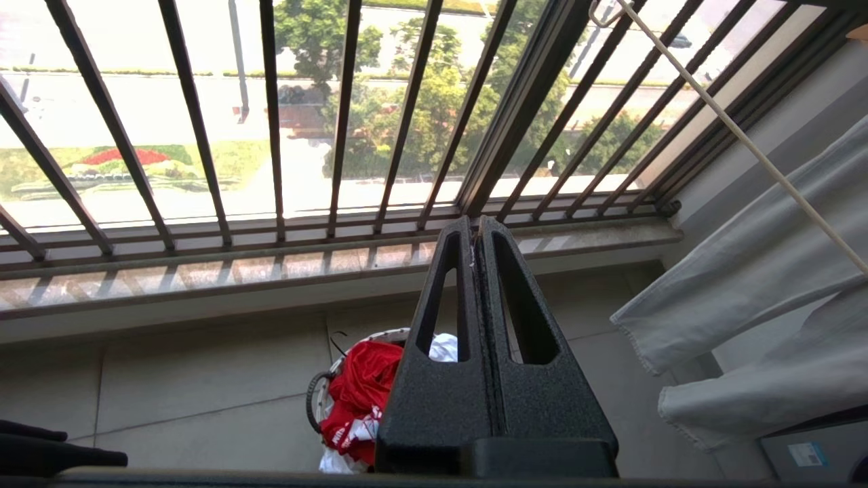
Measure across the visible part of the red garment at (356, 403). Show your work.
True span ≈ 26.0 cm
Opposite edges: (343, 453), (373, 341)
Apparent span = √((373 - 343)² + (453 - 341)²) = 116 px
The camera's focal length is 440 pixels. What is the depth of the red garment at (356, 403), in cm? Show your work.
Distance from the camera = focal length · true span / apparent span = 440 · 26.0 / 116 = 98.6 cm
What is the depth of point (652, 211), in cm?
163.1
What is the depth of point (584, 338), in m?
1.633
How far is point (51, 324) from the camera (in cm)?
113.5
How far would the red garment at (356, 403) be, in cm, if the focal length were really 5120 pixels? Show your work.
Distance from the camera = focal length · true span / apparent span = 5120 · 26.0 / 116 = 1147.6 cm
